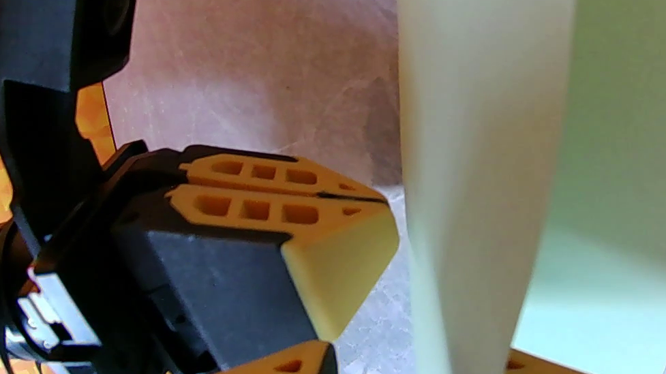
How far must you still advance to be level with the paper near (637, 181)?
approximately 2.4 centimetres

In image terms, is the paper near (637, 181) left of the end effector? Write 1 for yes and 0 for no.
0

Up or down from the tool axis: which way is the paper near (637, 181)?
up

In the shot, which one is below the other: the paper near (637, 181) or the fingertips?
the fingertips

